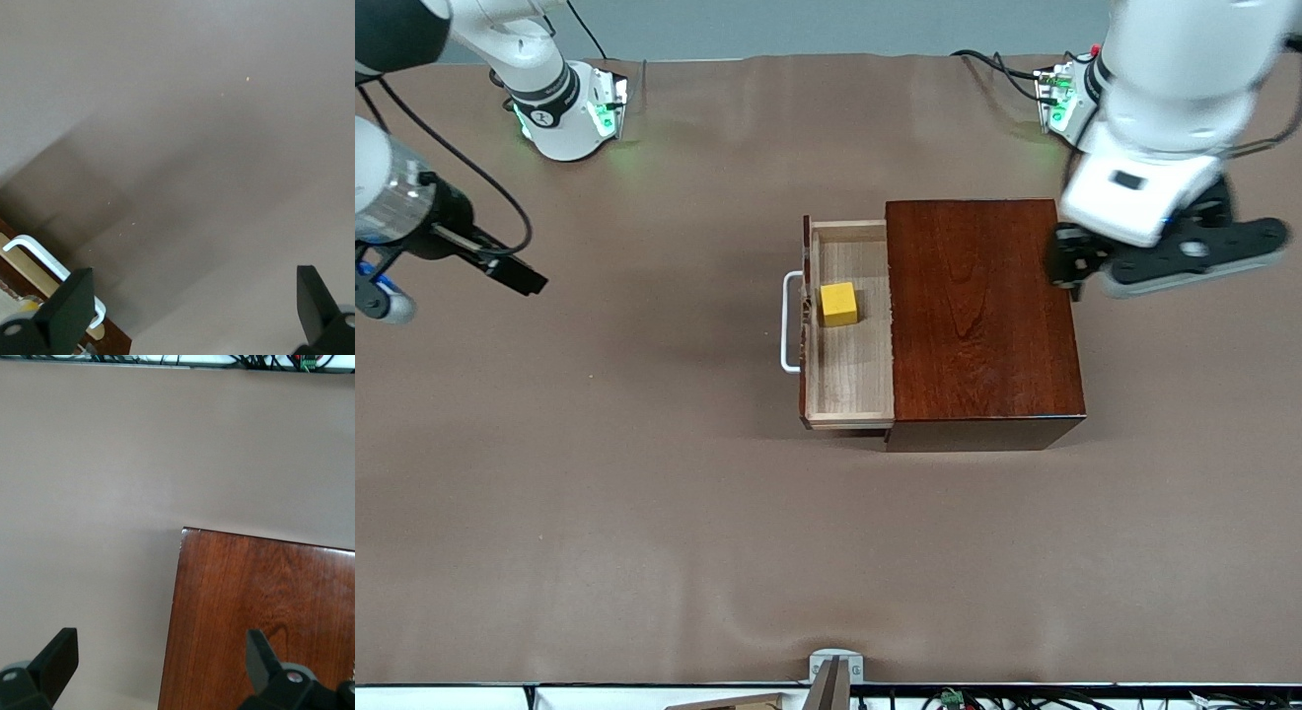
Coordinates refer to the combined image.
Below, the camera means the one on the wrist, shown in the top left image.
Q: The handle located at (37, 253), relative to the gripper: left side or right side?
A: Left.
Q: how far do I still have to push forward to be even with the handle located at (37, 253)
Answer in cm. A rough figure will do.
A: 27 cm.
